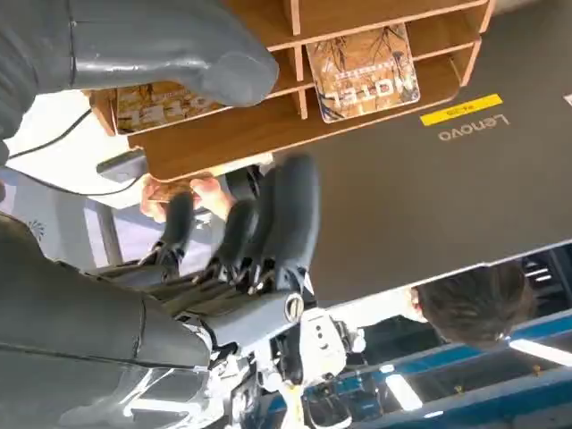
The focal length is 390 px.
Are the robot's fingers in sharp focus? No, some of the dark fingers near the middle of the photo are blurred.
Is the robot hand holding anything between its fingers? No, the robot hand's fingers look open, with no object visible between them.
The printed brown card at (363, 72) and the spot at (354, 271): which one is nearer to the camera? the printed brown card at (363, 72)
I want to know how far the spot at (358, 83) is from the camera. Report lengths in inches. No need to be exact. 8 inches
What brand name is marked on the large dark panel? Lenovo
